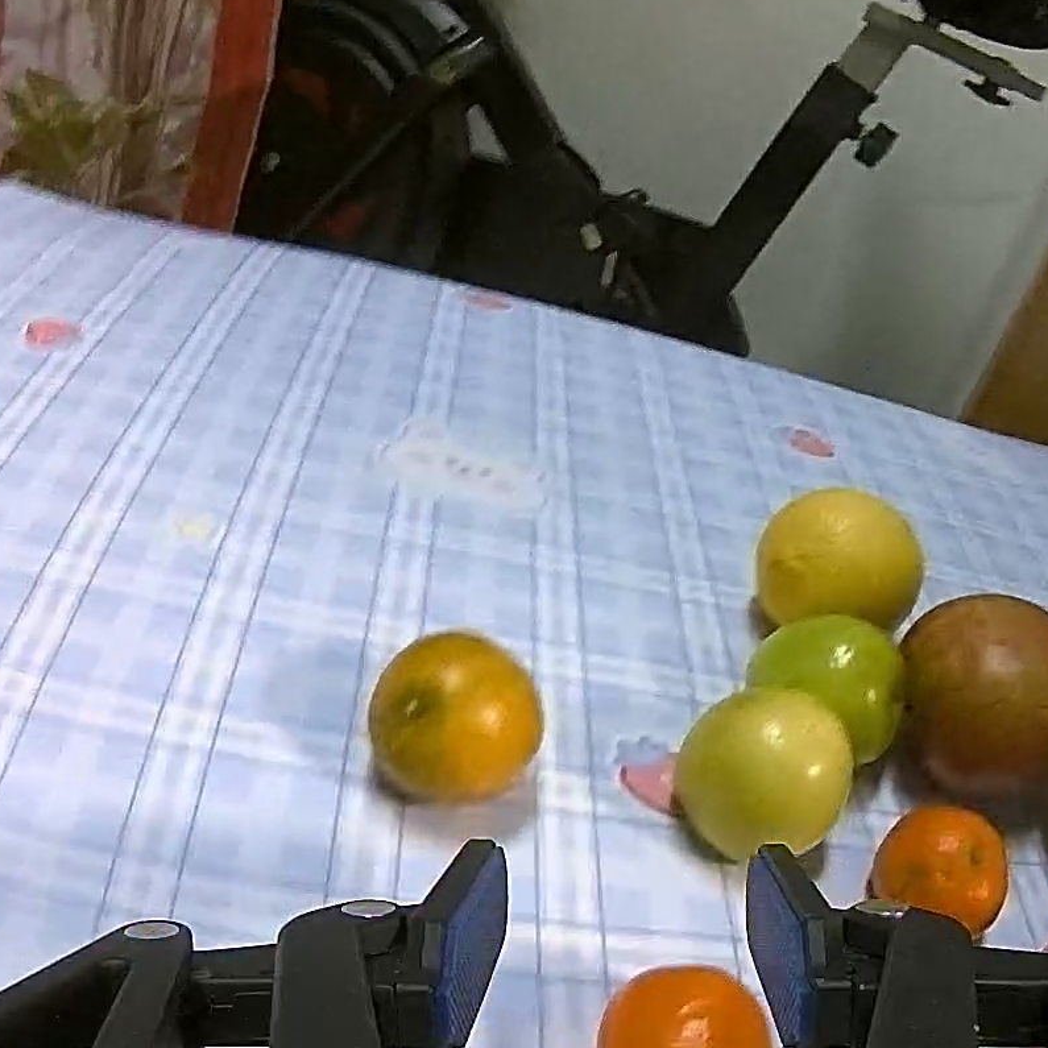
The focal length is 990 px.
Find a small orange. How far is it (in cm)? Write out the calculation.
Position in the image: (452, 707)
Opposite edges: (368, 716), (541, 716)
Span in the image = 541 - 368 = 173 px
Real span ~ 4.1 cm
Distance from the camera = focal length * real span / span in the image = 990 * 4.1 / 173 = 23.5 cm
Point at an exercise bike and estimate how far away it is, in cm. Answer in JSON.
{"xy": [386, 58], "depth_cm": 99.4}
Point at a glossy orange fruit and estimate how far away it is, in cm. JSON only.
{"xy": [943, 856], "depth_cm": 24.3}
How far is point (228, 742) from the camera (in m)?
0.24
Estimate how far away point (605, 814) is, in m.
0.26
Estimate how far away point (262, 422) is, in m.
0.34
